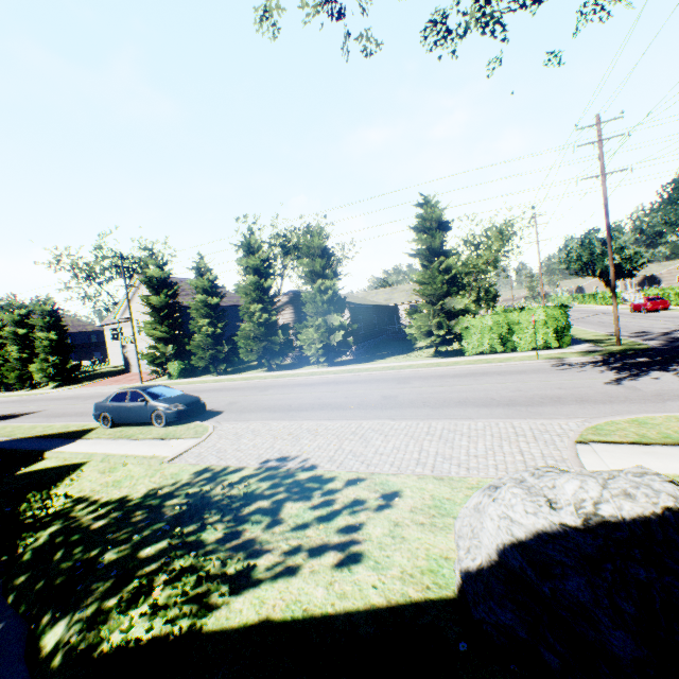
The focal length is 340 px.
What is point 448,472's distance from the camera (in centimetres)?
688

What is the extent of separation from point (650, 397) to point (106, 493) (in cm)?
1471

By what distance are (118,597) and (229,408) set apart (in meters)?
11.2

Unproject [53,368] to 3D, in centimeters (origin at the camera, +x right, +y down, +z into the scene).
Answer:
(-3240, 331, 3847)

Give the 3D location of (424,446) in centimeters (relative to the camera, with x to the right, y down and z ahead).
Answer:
(207, 259, 824)

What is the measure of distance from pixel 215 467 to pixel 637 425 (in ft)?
33.2

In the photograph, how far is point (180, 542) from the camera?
571cm

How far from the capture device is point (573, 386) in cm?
1179

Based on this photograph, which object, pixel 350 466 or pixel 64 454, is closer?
pixel 350 466

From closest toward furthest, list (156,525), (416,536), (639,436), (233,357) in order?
(416,536) → (156,525) → (639,436) → (233,357)

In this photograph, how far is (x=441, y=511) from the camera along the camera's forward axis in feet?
18.4

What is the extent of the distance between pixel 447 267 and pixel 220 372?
21.2 metres

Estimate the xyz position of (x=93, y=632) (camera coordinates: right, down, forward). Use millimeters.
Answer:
(-3109, 3713, 4297)

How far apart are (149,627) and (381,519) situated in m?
3.38

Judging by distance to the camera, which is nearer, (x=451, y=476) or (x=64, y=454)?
(x=451, y=476)

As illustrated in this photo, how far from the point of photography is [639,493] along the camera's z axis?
363 cm

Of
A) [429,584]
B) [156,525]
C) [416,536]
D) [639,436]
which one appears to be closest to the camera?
[429,584]

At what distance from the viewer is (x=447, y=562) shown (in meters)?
4.46

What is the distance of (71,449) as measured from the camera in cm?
1208

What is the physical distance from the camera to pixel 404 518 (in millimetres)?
5559

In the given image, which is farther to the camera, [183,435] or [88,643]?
[183,435]

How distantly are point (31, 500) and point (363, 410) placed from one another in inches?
373

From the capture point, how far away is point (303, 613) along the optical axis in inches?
156
